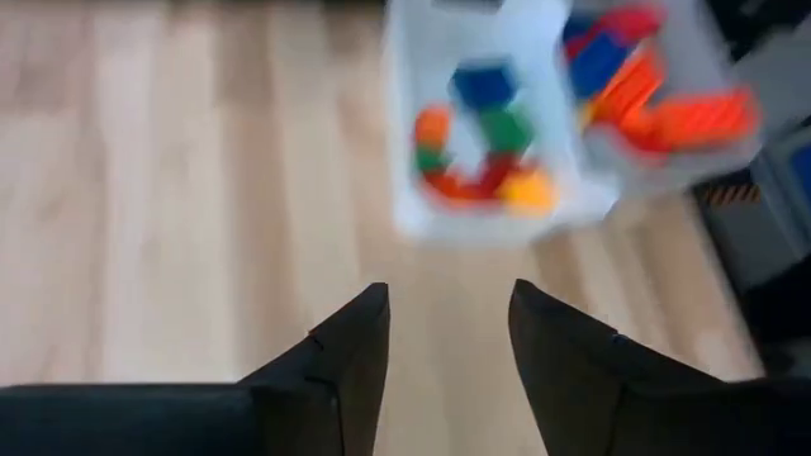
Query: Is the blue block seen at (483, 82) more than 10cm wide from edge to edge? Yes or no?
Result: no
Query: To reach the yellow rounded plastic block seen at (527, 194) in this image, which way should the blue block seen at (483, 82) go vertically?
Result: down
